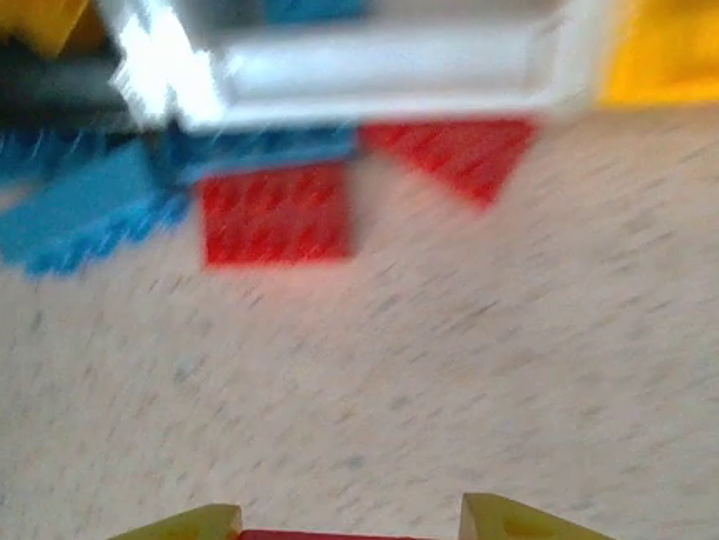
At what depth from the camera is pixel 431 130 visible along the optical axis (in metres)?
0.20

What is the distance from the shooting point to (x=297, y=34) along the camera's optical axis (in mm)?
182

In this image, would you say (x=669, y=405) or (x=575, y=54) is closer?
(x=575, y=54)

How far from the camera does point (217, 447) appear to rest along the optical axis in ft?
0.78

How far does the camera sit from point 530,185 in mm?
215

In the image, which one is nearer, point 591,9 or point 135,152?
point 591,9

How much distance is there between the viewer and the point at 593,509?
0.700ft

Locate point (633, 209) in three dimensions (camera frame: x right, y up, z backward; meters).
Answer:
(0.086, 0.019, -0.209)

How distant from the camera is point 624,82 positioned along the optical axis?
173mm

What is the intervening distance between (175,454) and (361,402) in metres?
0.08

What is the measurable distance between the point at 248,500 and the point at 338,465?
3.8 cm

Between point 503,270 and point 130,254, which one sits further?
point 130,254

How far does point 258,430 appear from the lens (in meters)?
0.23

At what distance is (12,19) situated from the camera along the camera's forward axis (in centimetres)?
22.1

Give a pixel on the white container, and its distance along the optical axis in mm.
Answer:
(386, 62), 181 mm

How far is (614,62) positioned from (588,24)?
13 millimetres

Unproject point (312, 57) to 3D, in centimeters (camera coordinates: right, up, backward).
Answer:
(-1.3, 5.9, -18.3)

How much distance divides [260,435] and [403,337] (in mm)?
64
